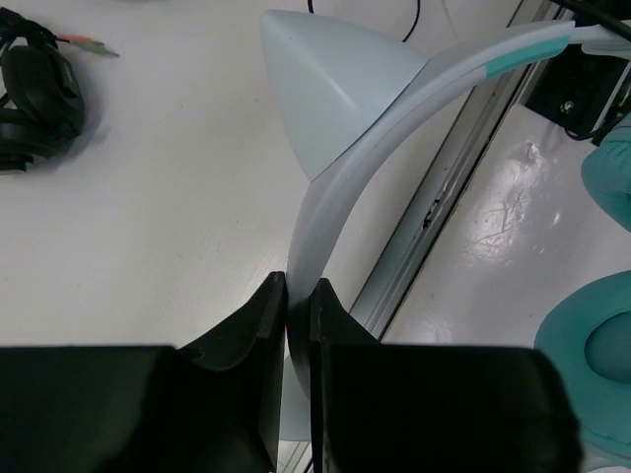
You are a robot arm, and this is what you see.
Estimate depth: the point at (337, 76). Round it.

11 centimetres

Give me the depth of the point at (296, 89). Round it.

12 centimetres

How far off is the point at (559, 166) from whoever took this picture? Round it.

39 centimetres

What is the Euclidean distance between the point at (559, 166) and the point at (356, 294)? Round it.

25 centimetres

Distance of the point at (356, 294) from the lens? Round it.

40 centimetres

